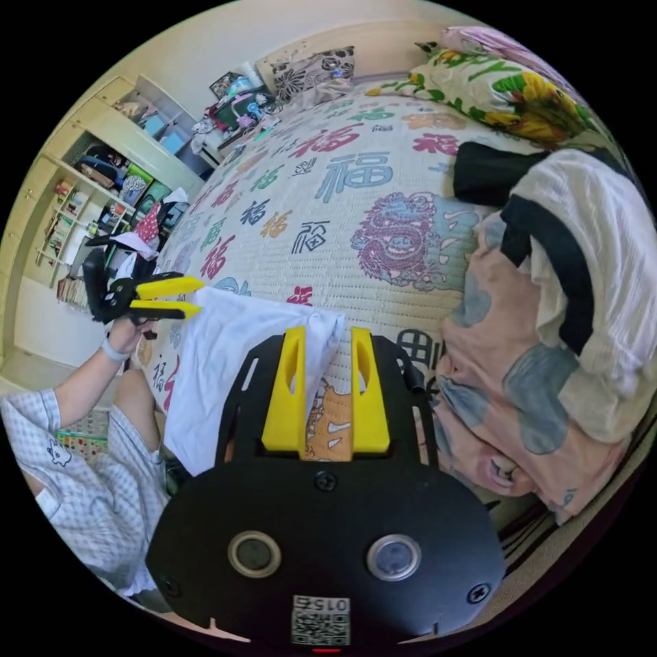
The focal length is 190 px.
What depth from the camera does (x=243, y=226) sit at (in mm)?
368

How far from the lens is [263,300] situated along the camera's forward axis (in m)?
0.259

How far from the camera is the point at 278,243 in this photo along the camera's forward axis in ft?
0.988

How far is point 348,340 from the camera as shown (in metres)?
0.215

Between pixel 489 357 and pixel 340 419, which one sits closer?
pixel 489 357

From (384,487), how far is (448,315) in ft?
0.600

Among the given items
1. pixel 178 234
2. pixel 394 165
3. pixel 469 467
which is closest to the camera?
pixel 469 467

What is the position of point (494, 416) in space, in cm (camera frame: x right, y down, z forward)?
(11.8, 5.9, 10.0)

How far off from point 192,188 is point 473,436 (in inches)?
120.05

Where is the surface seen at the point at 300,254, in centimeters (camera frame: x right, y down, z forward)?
(-4.5, -11.8, 27.5)

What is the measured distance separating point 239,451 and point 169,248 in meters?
1.013

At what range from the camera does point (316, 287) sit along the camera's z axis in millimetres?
249

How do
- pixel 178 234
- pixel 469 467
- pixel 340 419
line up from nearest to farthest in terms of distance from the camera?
pixel 469 467
pixel 340 419
pixel 178 234

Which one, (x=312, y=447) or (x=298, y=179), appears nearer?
(x=312, y=447)

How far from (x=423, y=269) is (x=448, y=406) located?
0.150m

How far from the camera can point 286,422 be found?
0.215ft

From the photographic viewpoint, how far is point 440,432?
139 mm

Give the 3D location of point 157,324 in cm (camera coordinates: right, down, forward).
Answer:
(-55.9, -3.1, 47.4)

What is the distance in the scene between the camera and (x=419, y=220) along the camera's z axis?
0.216 m

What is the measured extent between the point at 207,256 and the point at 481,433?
1.936 feet

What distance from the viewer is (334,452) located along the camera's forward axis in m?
0.189

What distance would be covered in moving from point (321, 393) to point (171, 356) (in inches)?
16.11
